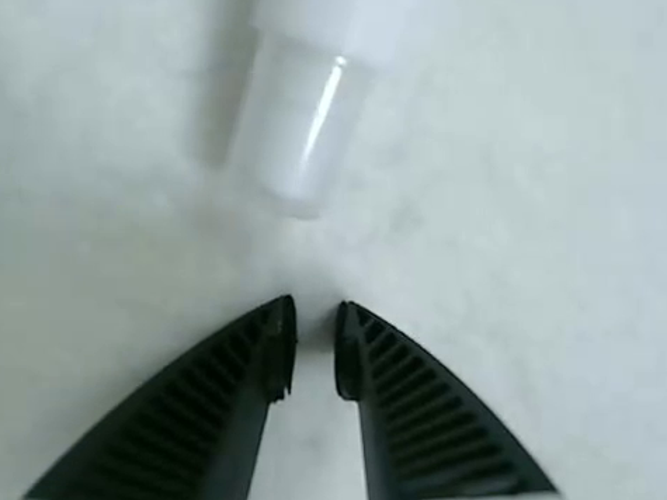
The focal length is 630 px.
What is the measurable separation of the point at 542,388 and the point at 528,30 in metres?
0.089

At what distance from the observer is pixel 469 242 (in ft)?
0.490

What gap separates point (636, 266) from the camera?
16.0 centimetres

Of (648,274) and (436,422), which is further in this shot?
(648,274)

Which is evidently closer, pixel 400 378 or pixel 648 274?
pixel 400 378

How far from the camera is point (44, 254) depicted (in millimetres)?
128

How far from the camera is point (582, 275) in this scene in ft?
0.518

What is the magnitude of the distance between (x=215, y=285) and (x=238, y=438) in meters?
0.041

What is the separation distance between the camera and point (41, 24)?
4.58 inches

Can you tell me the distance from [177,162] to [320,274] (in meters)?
0.040

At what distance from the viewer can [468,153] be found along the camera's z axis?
0.143 m

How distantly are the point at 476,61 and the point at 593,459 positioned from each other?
0.371 ft

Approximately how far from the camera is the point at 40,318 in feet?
0.431

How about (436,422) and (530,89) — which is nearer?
(436,422)

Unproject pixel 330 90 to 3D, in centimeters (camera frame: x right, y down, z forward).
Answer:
(0.0, -2.6, 10.3)

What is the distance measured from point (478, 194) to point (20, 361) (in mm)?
106

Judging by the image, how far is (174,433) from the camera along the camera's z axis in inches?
3.73

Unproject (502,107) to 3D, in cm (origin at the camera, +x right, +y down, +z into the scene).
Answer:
(3.7, -3.2, 14.1)

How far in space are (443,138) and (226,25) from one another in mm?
52

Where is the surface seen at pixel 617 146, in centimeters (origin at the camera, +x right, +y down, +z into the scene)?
(6.7, -2.4, 15.0)

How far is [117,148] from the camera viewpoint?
0.410 feet
